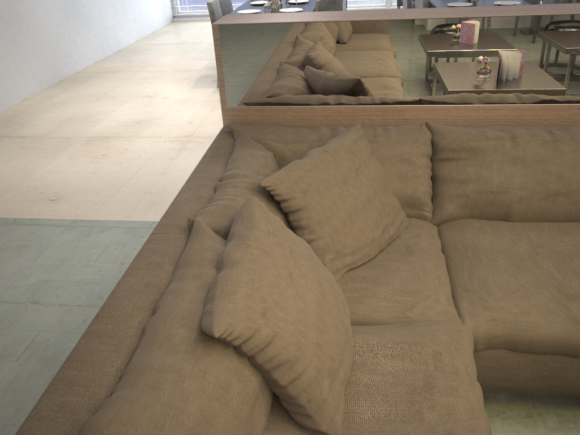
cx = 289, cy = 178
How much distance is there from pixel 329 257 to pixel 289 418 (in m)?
0.49

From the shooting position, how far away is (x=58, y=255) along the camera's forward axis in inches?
92.0

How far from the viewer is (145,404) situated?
79 cm

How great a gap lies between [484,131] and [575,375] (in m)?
0.79

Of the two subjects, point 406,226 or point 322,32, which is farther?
point 322,32

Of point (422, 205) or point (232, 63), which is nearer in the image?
point (422, 205)

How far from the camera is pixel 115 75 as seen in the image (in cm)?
534

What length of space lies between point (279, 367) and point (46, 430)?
1.34 feet

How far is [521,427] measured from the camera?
4.72 ft

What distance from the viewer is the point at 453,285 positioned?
1.44m

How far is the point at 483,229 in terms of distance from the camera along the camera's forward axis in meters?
1.64

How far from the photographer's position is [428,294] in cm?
137

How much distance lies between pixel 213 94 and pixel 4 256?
2.52m

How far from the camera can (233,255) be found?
1086 mm

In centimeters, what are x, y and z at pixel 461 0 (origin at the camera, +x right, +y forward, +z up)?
(157, 460, 163)

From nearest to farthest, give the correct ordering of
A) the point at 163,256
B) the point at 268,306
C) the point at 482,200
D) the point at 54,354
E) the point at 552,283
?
the point at 268,306, the point at 163,256, the point at 552,283, the point at 482,200, the point at 54,354

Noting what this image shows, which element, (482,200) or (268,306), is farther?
(482,200)

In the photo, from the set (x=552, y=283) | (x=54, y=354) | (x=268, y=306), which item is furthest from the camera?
(x=54, y=354)

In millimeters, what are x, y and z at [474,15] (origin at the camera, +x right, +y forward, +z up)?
(648, 1761, 573)

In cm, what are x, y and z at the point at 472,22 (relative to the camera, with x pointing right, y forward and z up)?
(64, 175, 54)

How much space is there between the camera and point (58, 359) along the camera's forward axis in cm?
176

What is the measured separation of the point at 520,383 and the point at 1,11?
189 inches

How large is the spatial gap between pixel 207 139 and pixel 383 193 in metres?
2.19
